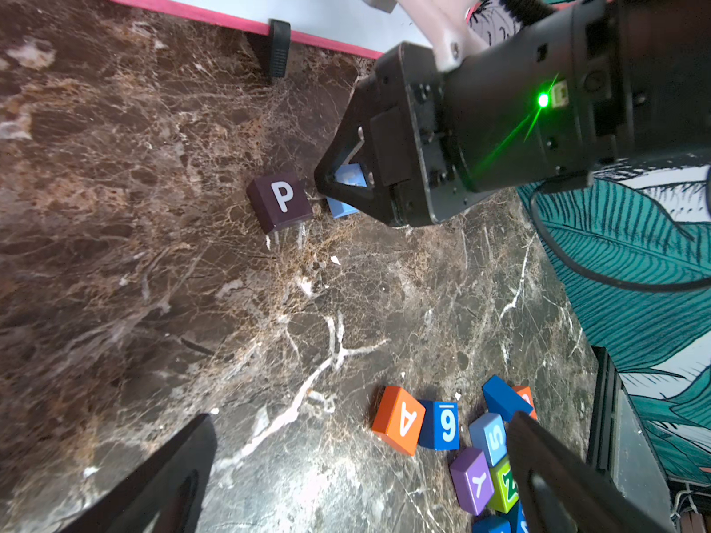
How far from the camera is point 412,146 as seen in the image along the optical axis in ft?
0.365

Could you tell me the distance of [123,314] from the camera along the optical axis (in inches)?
5.30

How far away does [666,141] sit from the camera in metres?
0.087

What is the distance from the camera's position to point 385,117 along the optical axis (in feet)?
0.375

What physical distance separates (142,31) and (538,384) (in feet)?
1.502

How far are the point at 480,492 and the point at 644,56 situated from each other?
0.851 feet

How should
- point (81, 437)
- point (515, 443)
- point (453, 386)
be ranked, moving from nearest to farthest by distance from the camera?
point (515, 443), point (81, 437), point (453, 386)

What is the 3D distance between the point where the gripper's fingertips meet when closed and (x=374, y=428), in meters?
0.113

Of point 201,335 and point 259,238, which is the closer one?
point 201,335

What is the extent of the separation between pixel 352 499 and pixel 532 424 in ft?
0.455

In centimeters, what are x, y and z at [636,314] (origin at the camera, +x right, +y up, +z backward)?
(44.4, -7.1, -46.6)

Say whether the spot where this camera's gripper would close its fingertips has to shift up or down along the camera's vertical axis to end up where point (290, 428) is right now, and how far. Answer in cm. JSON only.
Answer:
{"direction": "down", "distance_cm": 3.6}

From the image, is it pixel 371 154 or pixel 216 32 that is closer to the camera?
pixel 371 154

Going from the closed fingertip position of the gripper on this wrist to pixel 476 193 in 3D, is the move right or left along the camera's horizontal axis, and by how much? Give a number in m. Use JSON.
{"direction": "right", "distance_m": 0.055}

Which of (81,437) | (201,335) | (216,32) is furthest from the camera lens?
(216,32)

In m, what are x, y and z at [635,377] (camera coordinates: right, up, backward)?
(0.484, -0.179, -0.513)

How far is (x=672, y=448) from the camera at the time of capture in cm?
52.9

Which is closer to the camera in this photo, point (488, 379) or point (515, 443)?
point (515, 443)

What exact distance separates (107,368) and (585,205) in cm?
56.5

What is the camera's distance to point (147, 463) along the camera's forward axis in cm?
7.4

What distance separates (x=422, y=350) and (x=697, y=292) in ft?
1.478

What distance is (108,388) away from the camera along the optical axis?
127 mm

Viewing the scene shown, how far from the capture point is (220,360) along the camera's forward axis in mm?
155

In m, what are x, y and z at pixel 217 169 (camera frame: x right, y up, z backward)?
(-0.080, 0.053, -0.175)

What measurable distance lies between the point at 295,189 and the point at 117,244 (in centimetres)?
9.3

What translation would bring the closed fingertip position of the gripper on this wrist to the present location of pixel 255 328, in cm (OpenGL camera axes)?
(-5.7, 1.6, -7.2)

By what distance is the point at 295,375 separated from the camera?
17.6cm
